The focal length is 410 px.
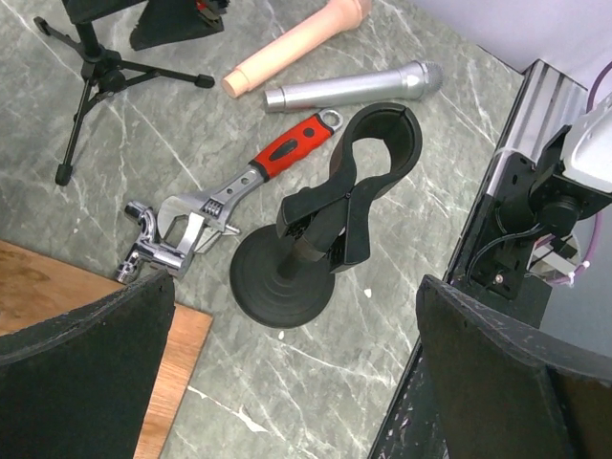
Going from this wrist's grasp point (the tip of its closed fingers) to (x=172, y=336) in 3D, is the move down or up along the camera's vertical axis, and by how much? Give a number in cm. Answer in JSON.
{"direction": "down", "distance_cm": 8.0}

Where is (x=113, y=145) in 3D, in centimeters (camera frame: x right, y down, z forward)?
(-20.5, -8.9, 44.0)

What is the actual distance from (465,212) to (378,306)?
0.568 ft

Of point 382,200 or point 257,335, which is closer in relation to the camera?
point 257,335

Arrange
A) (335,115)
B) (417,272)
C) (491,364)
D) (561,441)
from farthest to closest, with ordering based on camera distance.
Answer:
(335,115)
(417,272)
(491,364)
(561,441)

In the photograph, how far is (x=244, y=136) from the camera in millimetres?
478

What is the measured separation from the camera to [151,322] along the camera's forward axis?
0.419ft

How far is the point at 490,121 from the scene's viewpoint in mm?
574

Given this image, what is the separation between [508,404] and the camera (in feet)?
0.26

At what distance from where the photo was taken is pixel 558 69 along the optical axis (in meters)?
0.63

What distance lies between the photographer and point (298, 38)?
0.51m

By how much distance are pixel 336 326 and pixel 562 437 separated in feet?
1.24

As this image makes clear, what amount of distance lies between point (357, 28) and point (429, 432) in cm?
51.4

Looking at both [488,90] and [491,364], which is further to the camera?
[488,90]

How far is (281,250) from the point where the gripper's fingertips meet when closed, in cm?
27.8

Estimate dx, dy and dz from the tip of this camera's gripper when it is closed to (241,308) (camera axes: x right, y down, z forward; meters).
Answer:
(-0.060, 0.060, 0.264)

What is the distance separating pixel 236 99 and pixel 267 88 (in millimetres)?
42

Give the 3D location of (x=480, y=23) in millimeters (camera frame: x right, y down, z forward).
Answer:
(269, -318, 630)

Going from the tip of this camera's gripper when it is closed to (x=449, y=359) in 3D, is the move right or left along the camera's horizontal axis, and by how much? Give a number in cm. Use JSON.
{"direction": "right", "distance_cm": 4.4}

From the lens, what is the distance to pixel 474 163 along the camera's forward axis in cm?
54.5

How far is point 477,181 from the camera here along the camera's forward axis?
1.759ft

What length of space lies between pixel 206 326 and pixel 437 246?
0.922 ft

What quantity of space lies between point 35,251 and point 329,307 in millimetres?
291

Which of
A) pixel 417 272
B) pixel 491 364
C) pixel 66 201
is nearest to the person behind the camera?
pixel 491 364

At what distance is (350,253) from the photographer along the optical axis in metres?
0.21

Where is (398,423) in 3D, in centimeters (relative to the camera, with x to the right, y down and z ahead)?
(9.4, 19.8, 41.7)

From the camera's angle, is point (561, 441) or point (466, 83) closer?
point (561, 441)
